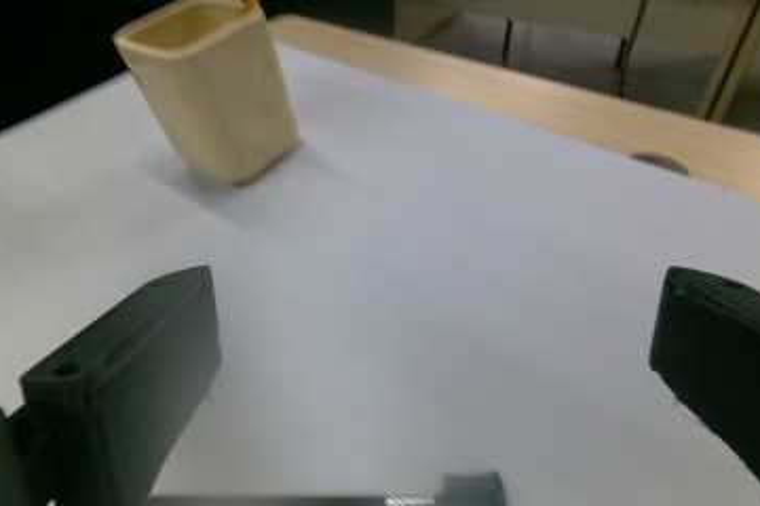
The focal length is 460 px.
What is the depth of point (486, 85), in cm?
45.3
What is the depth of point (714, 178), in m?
0.326
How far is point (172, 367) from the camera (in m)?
0.074
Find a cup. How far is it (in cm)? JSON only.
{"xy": [214, 89], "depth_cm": 30.0}
